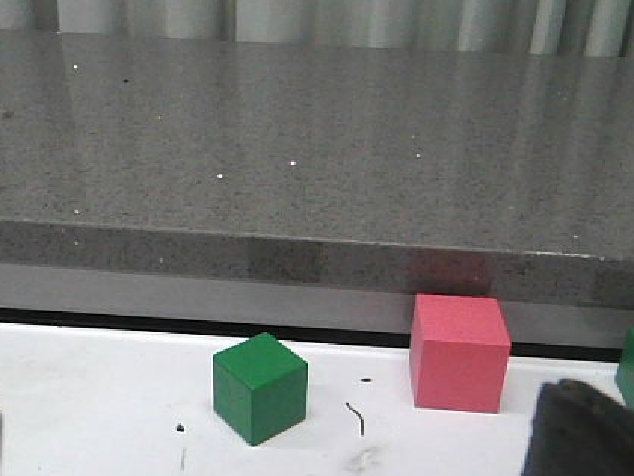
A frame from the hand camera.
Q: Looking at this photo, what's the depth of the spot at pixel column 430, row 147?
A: 751 mm
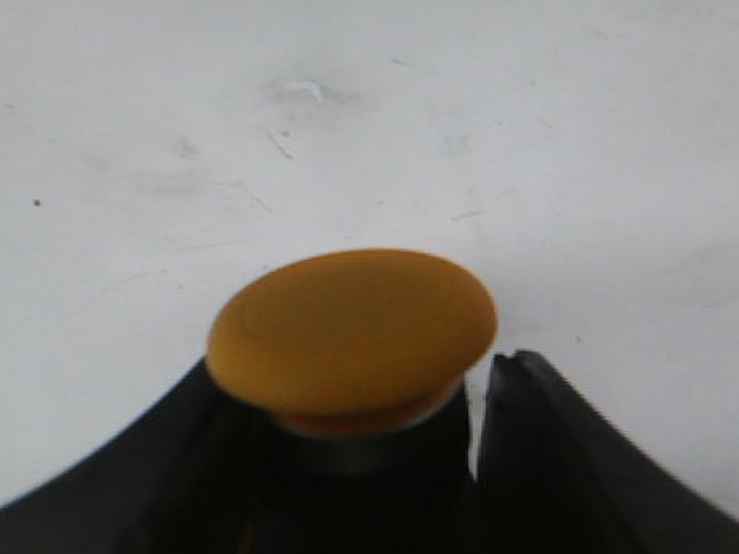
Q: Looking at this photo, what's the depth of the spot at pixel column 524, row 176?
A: 240 mm
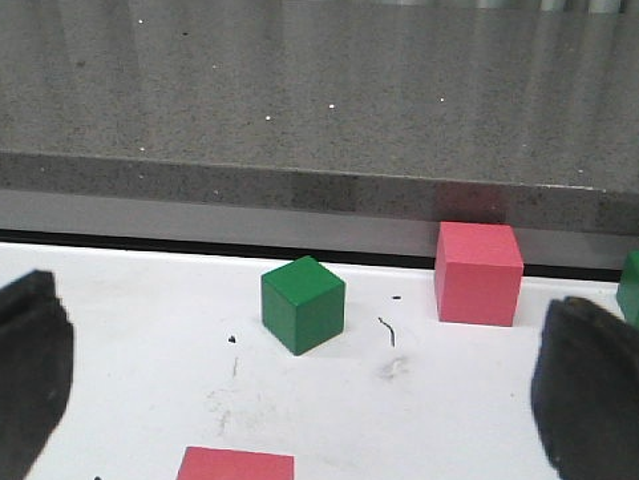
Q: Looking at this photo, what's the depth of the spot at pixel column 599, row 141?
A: 623 mm
